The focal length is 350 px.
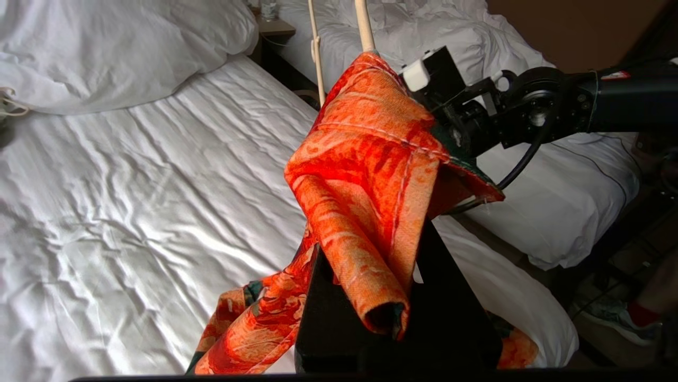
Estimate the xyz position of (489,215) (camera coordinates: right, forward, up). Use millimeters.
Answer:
(549, 1252, -62)

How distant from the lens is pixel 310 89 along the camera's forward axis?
1724mm

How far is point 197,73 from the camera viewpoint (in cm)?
100.1

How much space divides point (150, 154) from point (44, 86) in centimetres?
25.5

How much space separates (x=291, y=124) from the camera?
920 mm

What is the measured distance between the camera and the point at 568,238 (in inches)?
43.35

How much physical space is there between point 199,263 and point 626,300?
1638mm

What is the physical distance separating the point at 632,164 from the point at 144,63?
1.535 meters

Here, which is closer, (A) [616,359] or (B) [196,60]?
(B) [196,60]

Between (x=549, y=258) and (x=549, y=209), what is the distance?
190 mm

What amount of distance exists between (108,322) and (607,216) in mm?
1327

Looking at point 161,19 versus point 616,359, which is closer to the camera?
point 161,19

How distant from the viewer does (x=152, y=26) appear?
830mm

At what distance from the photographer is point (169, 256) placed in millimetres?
570

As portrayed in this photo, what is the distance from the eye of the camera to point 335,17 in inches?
68.26

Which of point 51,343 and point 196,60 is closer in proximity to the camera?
point 51,343

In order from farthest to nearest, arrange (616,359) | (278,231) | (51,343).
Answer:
(616,359) → (278,231) → (51,343)

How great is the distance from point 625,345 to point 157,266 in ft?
5.525

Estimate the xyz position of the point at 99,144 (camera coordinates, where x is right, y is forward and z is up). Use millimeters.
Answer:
(-502, 722, 116)

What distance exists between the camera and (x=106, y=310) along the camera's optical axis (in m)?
0.486

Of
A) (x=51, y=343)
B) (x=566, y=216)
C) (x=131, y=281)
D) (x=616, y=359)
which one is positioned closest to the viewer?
(x=51, y=343)

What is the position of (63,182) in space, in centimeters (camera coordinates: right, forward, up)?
(-50.6, 63.1, 3.1)

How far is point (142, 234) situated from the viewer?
1.935 ft
